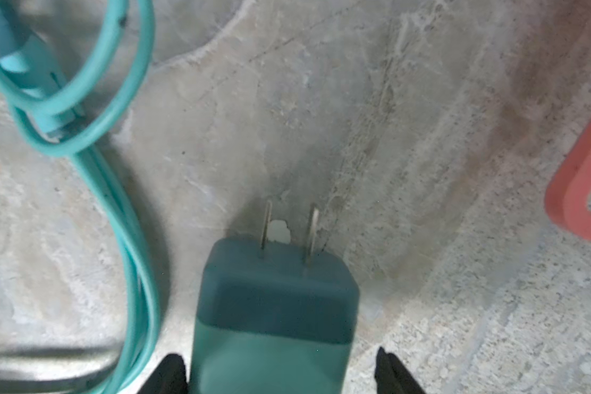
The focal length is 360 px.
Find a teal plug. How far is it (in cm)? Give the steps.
Location: (280, 294)
Opposite edges: (196, 318), (352, 339)
Apparent size = sqrt((352 - 196)^2 + (339 - 318)^2) = 157 px
Real size: about 3.8 cm
Distance = focal length * real size / apparent size = 360 * 3.8 / 157 = 8.7 cm
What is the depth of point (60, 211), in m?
0.109
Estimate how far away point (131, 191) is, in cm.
11.0
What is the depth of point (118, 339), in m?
0.114
